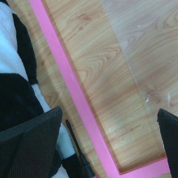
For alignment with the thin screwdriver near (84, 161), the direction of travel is left.
